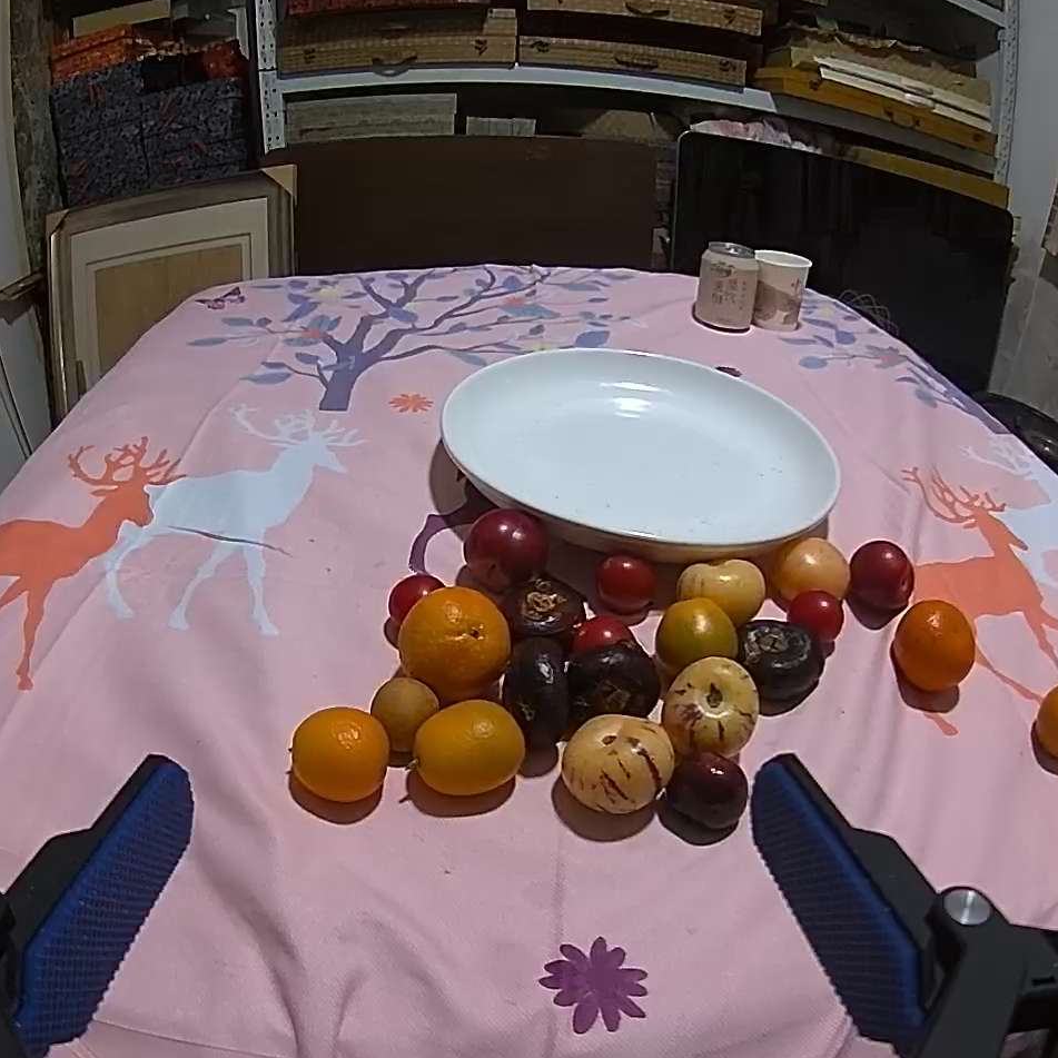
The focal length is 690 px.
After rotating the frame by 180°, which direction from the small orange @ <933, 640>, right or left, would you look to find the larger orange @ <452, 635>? Right
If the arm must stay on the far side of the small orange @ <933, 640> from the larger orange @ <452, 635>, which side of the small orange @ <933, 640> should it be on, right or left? Right
